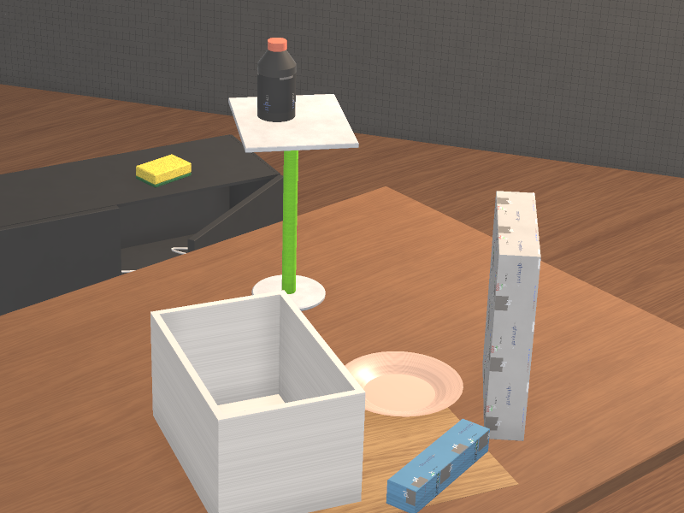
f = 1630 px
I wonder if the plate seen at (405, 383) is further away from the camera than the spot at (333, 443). Yep
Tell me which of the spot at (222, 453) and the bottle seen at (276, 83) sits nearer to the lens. The spot at (222, 453)
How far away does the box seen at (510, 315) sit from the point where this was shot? 2.24 m
